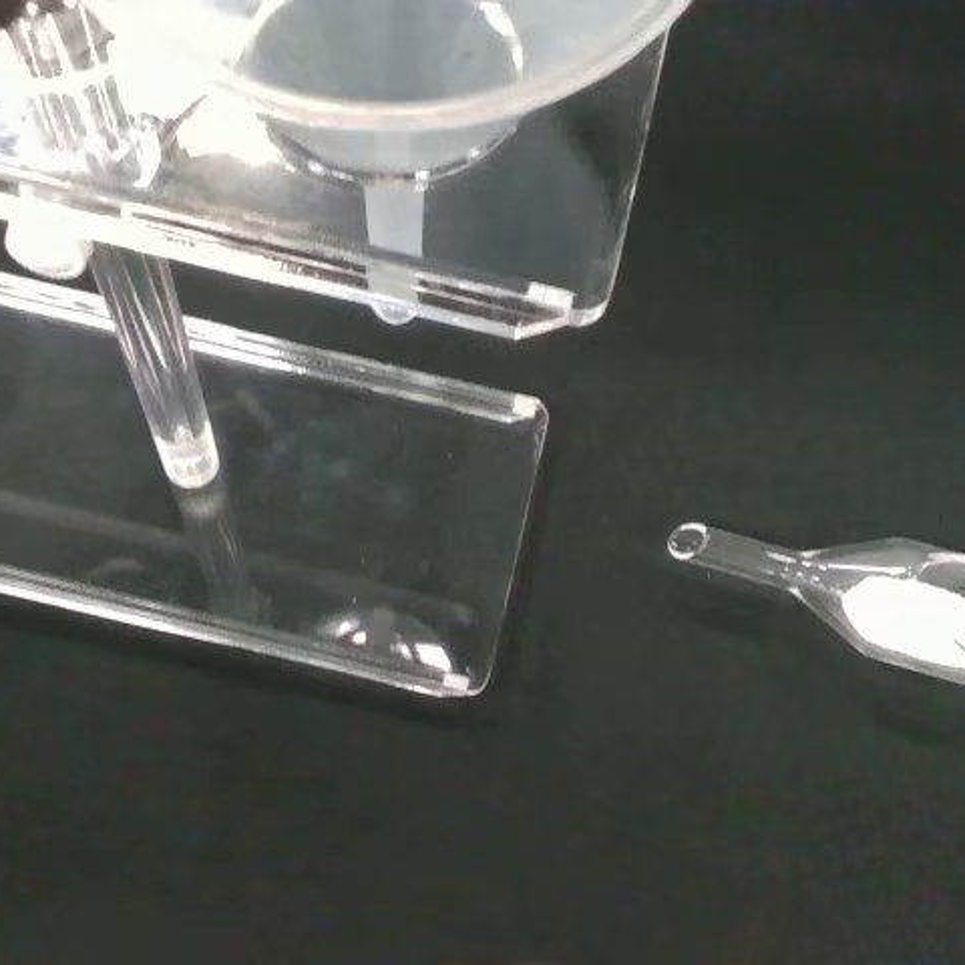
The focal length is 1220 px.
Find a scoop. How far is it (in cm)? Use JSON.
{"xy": [931, 612], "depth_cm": 35.3}
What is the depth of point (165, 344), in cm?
29.8
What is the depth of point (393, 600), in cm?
35.0
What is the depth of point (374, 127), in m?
0.154
